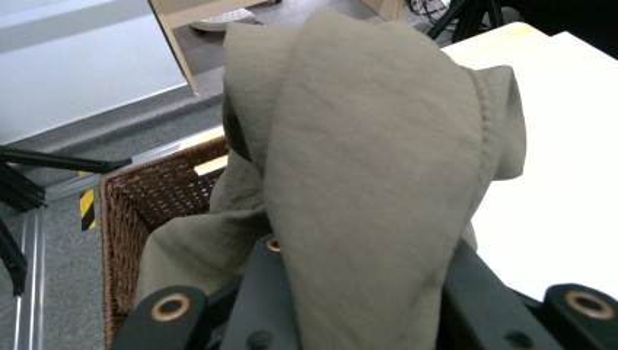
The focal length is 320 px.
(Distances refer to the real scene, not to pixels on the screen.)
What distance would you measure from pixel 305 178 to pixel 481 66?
0.667 m

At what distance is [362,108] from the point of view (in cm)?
6.5

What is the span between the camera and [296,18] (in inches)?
74.82

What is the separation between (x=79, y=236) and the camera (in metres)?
1.140

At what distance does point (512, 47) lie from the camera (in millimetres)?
633

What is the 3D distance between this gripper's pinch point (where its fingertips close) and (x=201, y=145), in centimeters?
28.6

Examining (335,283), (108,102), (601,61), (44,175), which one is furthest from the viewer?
(108,102)

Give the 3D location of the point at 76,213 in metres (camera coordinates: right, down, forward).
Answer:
(-0.891, 0.147, 1.201)

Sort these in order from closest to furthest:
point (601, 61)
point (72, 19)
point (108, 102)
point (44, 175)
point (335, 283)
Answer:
1. point (335, 283)
2. point (601, 61)
3. point (72, 19)
4. point (44, 175)
5. point (108, 102)

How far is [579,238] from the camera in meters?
0.396

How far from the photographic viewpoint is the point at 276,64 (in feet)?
0.265

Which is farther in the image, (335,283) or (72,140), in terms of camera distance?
(72,140)

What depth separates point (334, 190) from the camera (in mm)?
63

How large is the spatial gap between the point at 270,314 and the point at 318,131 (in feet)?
0.124

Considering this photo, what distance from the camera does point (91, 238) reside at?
1.133 metres

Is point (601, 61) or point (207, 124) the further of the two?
point (207, 124)

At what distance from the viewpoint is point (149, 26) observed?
4.083 feet

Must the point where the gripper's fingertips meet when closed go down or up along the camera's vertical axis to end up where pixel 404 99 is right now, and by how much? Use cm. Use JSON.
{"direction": "up", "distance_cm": 2.3}

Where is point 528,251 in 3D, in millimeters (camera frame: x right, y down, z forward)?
(272, 95, 390)

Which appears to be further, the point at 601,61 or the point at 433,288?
the point at 601,61

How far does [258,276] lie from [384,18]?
207.2cm

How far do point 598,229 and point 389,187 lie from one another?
0.496 meters

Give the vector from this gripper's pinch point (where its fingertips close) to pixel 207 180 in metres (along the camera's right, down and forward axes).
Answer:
(-0.140, -0.001, 0.292)

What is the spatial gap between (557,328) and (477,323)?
0.020m

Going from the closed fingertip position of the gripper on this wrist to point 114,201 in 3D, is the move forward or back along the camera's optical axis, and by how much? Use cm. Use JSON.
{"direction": "forward", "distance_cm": 22.6}

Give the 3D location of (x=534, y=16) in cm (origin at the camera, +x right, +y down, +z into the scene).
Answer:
(105.6, -74.5, 147.4)

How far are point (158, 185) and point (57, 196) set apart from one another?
1192mm
